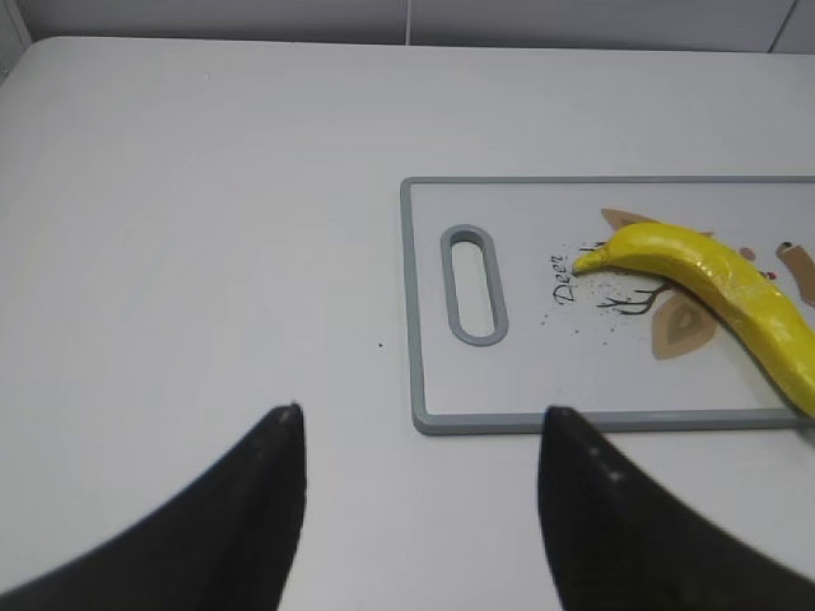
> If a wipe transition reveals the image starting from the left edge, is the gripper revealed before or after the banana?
before
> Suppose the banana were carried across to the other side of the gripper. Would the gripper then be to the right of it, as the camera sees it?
yes
